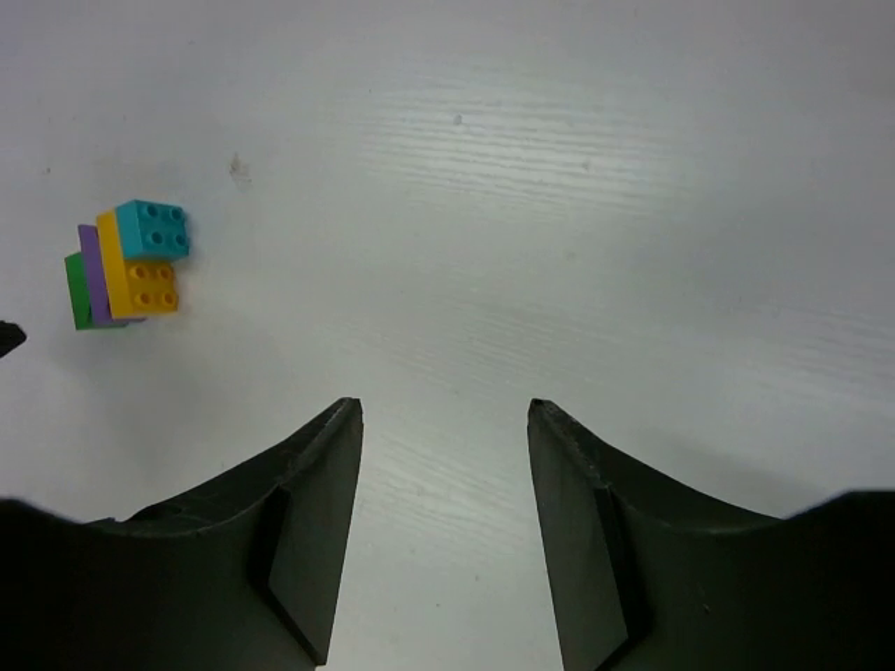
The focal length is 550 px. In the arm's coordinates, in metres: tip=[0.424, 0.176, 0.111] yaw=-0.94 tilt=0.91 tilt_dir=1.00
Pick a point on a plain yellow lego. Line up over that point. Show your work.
Plain yellow lego: pixel (141, 287)
Going straight down, the gripper lands at: (548, 374)
Gap right in the picture ≈ -0.241 m
Gap up in the picture ≈ 0.045 m
Picture right, in the arm's axes = (cos(yaw), sin(yaw)) = (cos(-0.94), sin(-0.94)) = (0.590, -0.808)
Picture up, in the arm's axes = (-sin(yaw), cos(yaw)) = (0.808, 0.590)
Move = gap right · picture right + gap up · picture up = -0.241 · (0.590, -0.808) + 0.045 · (0.808, 0.590) = (-0.106, 0.221) m
Goal = tip + move = (0.424, 0.176) + (-0.106, 0.221) = (0.318, 0.397) m
Distance to move = √((-0.106)² + 0.221²) = 0.245 m
Lined up before the move (within 0.02 m)? 0.245 ≥ 0.02, so no
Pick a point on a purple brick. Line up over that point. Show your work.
Purple brick: pixel (88, 234)
Going straight down, the gripper lands at: (548, 374)
Gap right in the picture ≈ -0.276 m
Gap up in the picture ≈ 0.078 m
Picture right, in the arm's axes = (cos(yaw), sin(yaw)) = (cos(-0.94), sin(-0.94)) = (0.590, -0.808)
Picture up, in the arm's axes = (-sin(yaw), cos(yaw)) = (0.808, 0.590)
Move = gap right · picture right + gap up · picture up = -0.276 · (0.590, -0.808) + 0.078 · (0.808, 0.590) = (-0.100, 0.269) m
Goal = tip + move = (0.424, 0.176) + (-0.100, 0.269) = (0.324, 0.445) m
Distance to move = √((-0.100)² + 0.269²) = 0.287 m
Lined up before the move (within 0.02 m)? 0.287 ≥ 0.02, so no
